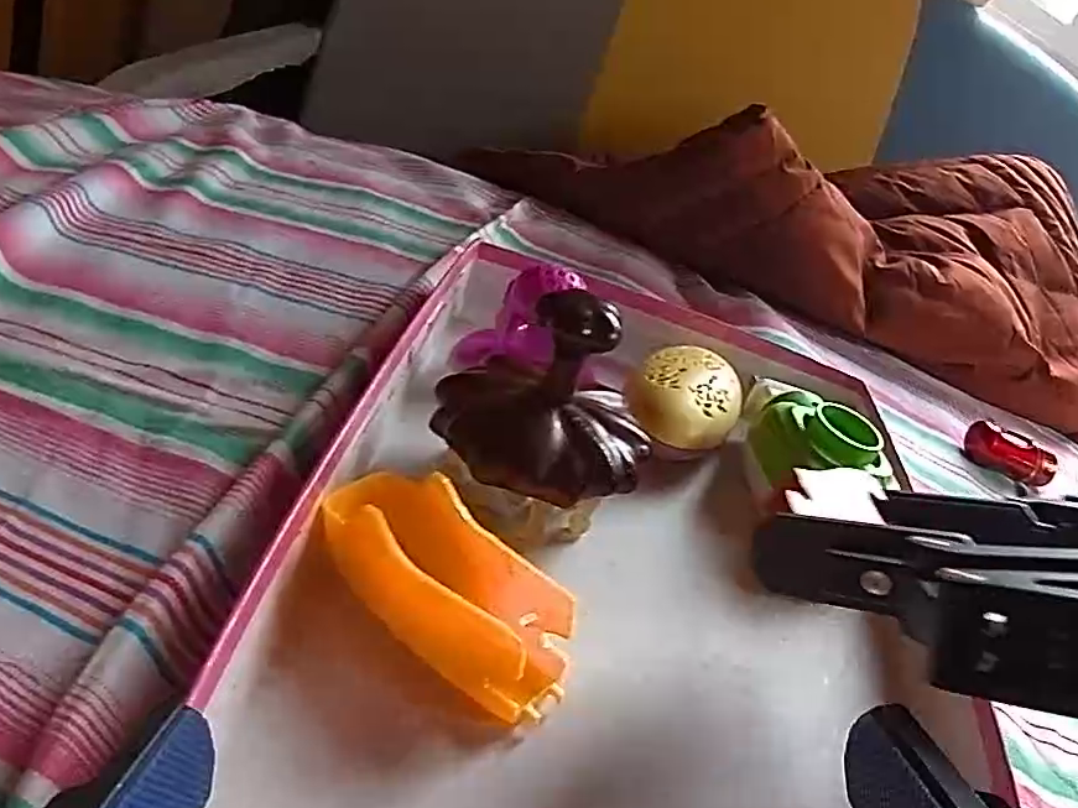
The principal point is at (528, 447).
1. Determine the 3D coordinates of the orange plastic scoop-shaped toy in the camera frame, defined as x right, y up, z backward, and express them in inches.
(-0.6, -0.9, -6.5)
